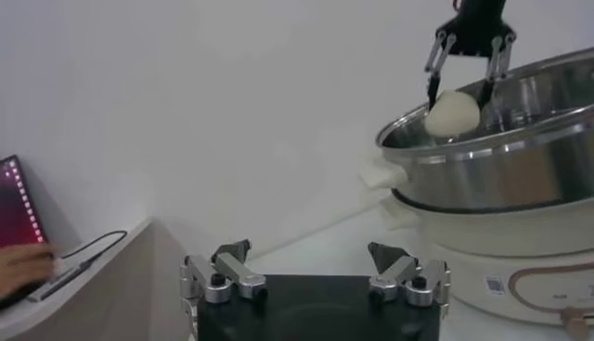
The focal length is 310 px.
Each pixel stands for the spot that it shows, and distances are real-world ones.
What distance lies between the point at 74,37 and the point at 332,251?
0.70 metres

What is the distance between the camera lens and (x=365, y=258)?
0.56 meters

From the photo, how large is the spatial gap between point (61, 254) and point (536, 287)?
36.89 inches

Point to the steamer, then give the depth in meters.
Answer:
[501,167], 0.275 meters

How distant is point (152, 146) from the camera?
27.15 inches

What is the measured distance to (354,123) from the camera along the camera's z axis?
0.69 m

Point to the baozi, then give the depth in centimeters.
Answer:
(452,112), 39.7 centimeters

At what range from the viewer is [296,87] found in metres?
0.67

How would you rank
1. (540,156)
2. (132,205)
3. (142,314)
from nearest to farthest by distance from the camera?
(540,156) → (132,205) → (142,314)

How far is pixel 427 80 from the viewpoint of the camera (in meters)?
0.68

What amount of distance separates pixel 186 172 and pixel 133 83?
222mm

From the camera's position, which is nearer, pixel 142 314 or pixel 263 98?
pixel 263 98

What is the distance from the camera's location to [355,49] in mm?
655

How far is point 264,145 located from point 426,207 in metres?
0.42

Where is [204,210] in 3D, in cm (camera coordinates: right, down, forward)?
(-22.4, 9.3, 72.8)

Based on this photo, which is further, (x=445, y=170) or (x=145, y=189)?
(x=145, y=189)

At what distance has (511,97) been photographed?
18.05 inches

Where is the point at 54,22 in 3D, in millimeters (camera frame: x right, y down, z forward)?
(-506, -309, 627)

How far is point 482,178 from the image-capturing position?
28.8 cm
